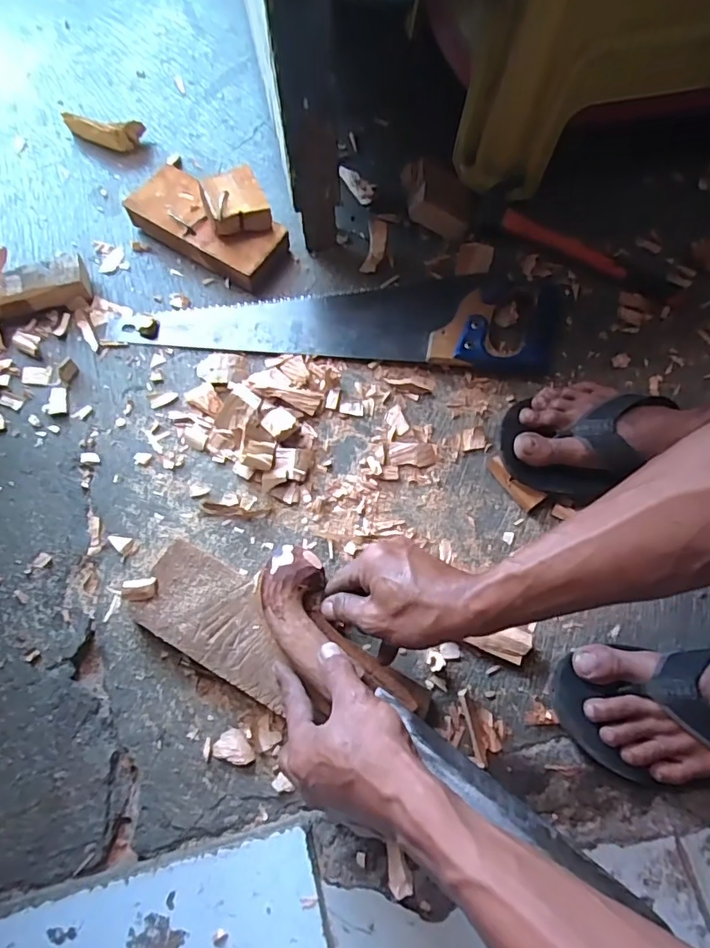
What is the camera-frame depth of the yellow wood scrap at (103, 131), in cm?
67.6
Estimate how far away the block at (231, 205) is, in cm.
59.4
